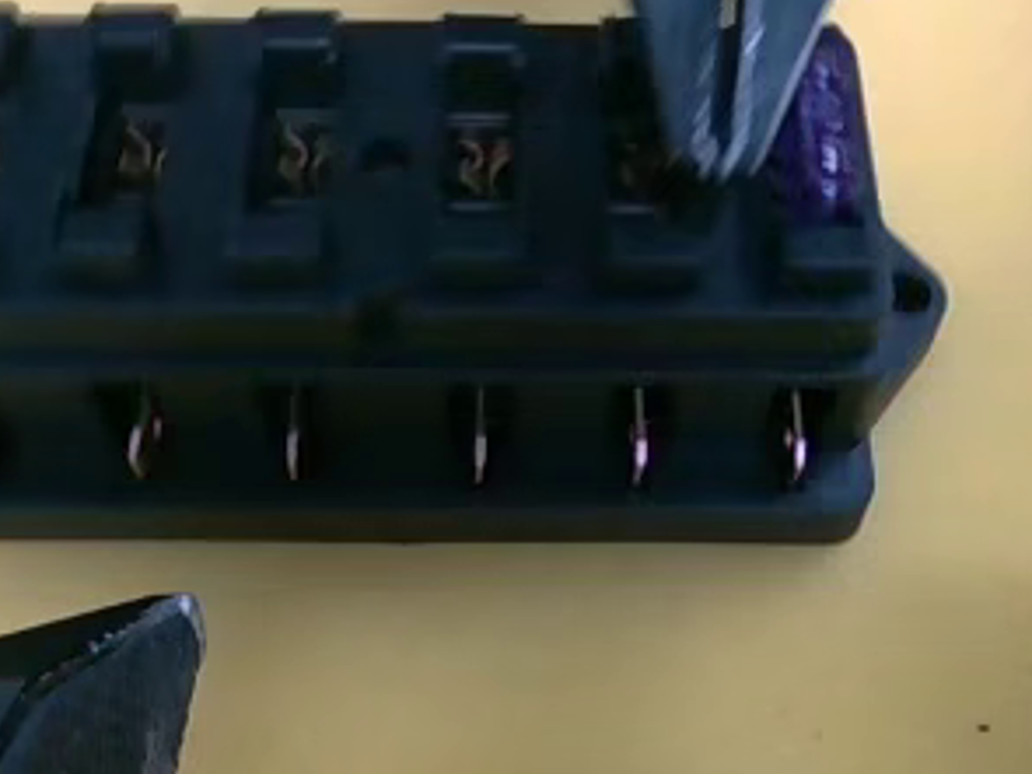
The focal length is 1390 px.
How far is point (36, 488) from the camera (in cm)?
12.1
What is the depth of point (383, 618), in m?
0.123
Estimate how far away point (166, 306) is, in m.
0.107
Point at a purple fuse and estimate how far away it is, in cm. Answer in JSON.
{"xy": [816, 166], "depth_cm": 10.9}
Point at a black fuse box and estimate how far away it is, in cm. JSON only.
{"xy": [281, 274], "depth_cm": 10.7}
